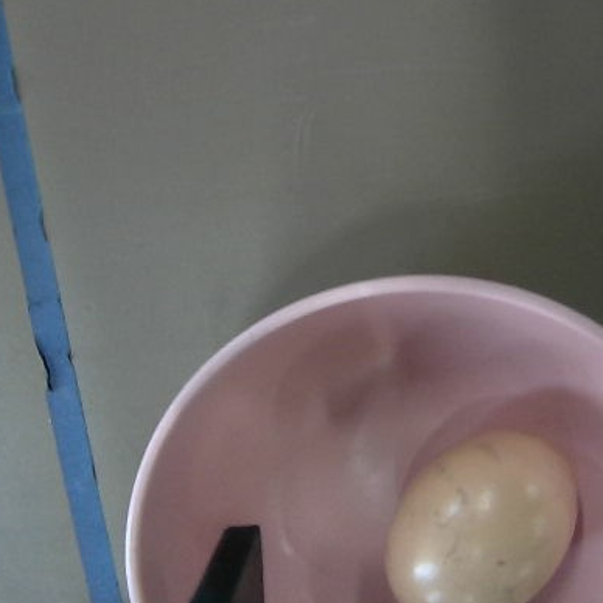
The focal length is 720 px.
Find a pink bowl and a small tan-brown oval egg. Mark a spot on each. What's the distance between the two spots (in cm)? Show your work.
Pink bowl: pixel (302, 431), depth: about 19.5 cm
Small tan-brown oval egg: pixel (481, 535), depth: about 17.9 cm
Difference across the image: about 5.2 cm
Depth difference = 19.5 - 17.9 = 1.6 cm
Total distance = sqrt(difference across the image^2 + depth difference^2) = sqrt(5.2^2 + 1.6^2) = 5.4 cm
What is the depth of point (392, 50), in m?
0.192
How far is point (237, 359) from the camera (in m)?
0.154
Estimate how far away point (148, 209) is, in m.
0.202
